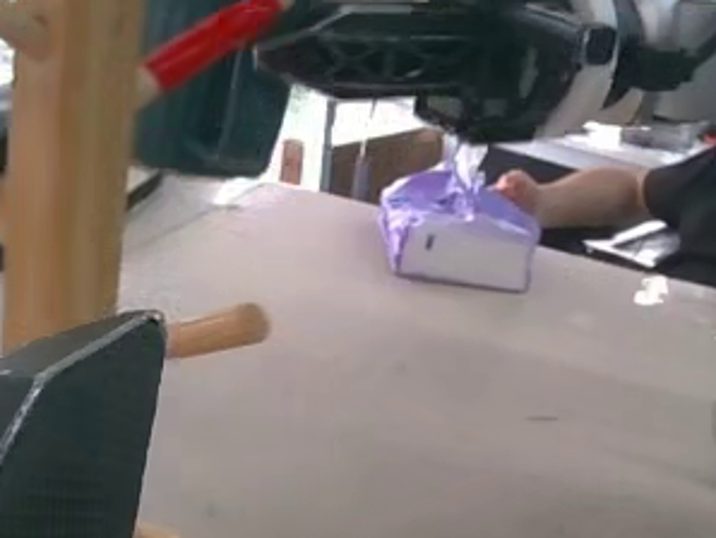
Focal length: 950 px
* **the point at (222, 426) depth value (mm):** 424
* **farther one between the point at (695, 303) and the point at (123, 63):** point at (695, 303)
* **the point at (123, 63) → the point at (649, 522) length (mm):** 295
